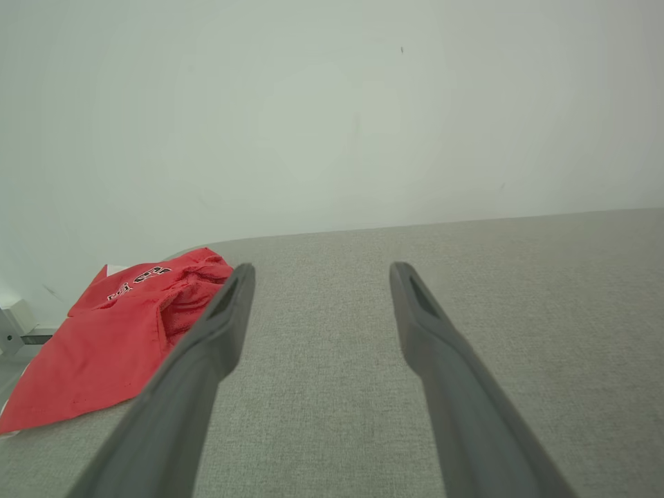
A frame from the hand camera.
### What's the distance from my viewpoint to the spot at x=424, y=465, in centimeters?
20 cm.

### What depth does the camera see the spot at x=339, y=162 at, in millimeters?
640 mm.

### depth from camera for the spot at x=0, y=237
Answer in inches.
29 in.

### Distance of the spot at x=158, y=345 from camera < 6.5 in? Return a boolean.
False

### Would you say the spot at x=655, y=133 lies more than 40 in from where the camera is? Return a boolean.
False

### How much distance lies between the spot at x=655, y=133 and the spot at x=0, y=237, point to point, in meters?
1.37 m.

